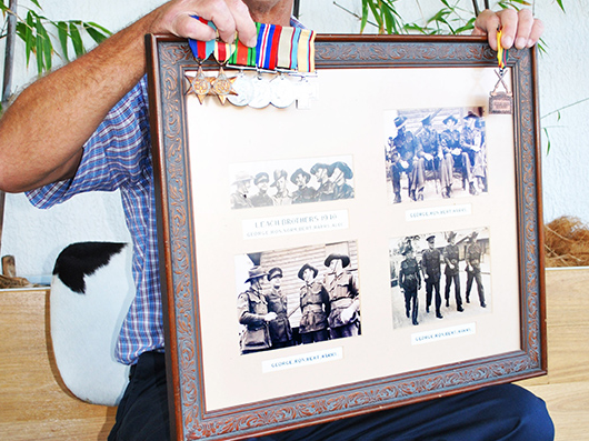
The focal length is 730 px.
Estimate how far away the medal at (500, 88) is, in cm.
106.5
